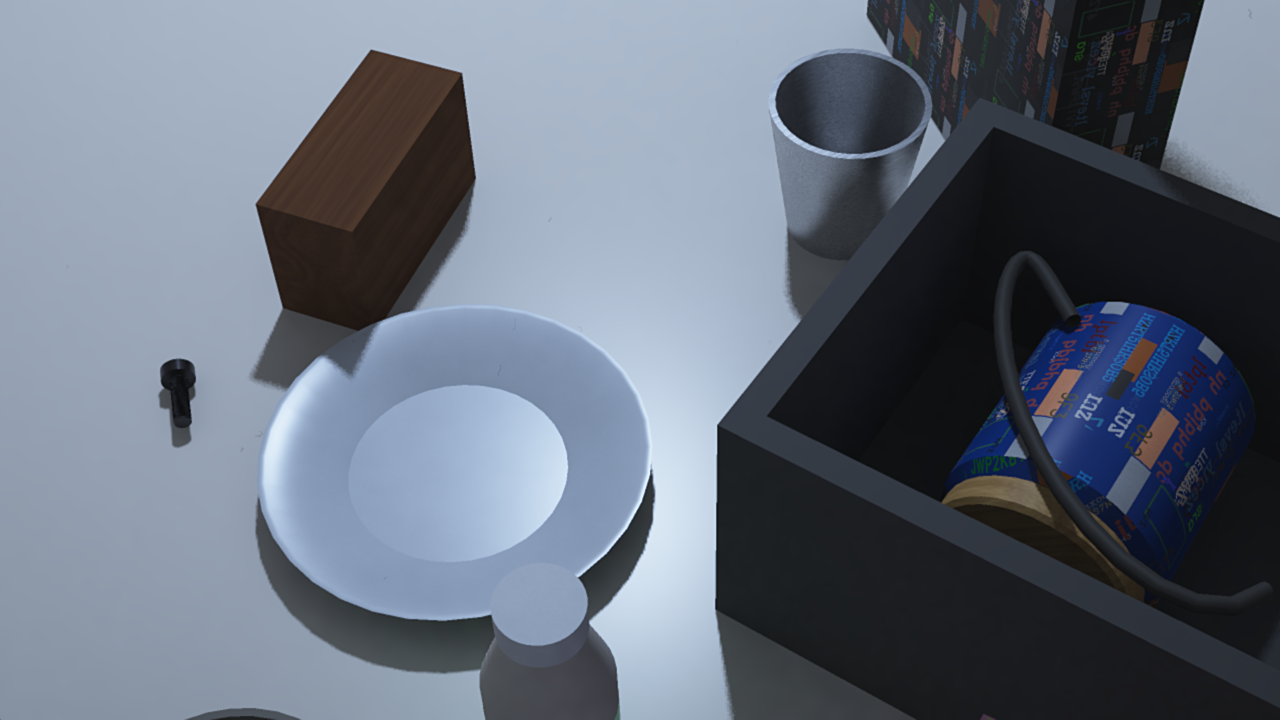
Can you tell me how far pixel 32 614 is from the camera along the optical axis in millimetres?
742

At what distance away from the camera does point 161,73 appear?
0.952 meters

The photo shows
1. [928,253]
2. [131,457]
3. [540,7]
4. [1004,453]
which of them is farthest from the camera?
[540,7]

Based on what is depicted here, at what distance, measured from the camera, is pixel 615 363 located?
796mm

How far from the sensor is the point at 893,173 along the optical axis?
0.808 m

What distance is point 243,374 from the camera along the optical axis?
82.0 centimetres

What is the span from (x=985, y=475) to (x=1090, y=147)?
0.144 metres

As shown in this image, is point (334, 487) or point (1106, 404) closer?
point (1106, 404)

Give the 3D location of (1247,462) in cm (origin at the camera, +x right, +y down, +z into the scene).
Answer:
(25.5, 4.3, 77.1)

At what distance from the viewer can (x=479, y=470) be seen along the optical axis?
0.777m

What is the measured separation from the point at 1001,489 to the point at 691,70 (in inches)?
13.98

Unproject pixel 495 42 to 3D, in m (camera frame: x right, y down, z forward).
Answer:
(-0.075, -0.166, 0.961)

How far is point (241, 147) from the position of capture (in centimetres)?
91.5

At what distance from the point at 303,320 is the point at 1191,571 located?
15.82 inches

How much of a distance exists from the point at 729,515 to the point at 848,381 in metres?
0.077

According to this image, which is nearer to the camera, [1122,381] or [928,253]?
[1122,381]

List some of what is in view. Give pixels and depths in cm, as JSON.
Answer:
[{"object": "block", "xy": [368, 190], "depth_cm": 79.7}, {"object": "cup", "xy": [845, 121], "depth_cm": 85.9}]

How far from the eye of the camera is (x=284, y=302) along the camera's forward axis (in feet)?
2.759
